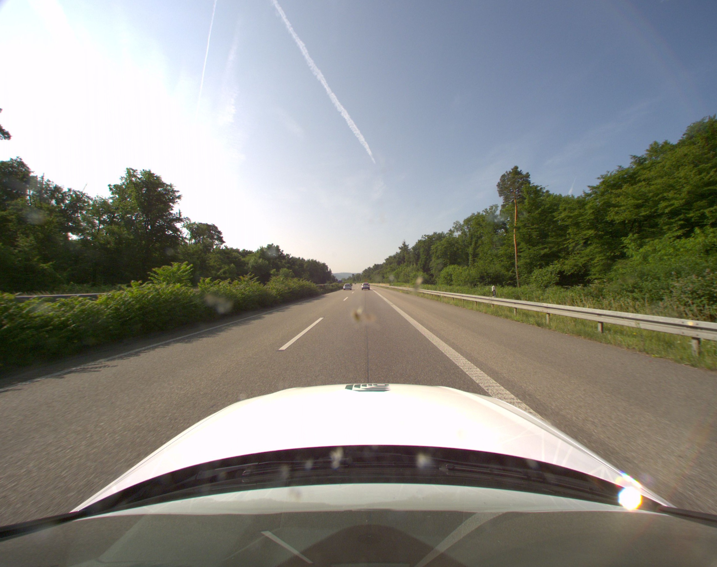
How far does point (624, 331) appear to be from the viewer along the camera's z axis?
6.21 meters

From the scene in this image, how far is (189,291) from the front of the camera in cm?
1001

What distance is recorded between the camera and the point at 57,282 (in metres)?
29.3

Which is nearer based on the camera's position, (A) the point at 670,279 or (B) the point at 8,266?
(A) the point at 670,279

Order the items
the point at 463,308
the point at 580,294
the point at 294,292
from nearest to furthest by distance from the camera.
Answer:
the point at 580,294 → the point at 463,308 → the point at 294,292

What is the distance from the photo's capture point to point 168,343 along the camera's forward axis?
7.19 meters

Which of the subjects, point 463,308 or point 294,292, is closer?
point 463,308

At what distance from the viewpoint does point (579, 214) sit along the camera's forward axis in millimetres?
31625

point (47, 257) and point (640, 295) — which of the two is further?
point (47, 257)

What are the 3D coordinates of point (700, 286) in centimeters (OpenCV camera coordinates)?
(960, 14, 764)

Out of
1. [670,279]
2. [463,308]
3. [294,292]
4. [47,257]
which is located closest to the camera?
[670,279]

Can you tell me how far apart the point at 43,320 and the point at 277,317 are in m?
7.62

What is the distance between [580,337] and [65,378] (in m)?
11.0

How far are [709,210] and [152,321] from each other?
40481 mm

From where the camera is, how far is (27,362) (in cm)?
516

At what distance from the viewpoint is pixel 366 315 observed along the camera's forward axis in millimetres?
12645

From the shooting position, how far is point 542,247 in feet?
138

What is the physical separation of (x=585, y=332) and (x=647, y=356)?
1.78 m

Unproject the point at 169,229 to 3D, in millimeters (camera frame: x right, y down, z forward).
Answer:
(-33259, -8856, 46116)

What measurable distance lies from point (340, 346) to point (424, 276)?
241 feet

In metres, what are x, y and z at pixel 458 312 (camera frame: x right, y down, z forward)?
(4.64, 1.50, 13.18)

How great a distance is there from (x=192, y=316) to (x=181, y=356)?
4.86 metres

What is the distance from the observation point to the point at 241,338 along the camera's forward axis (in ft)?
25.5
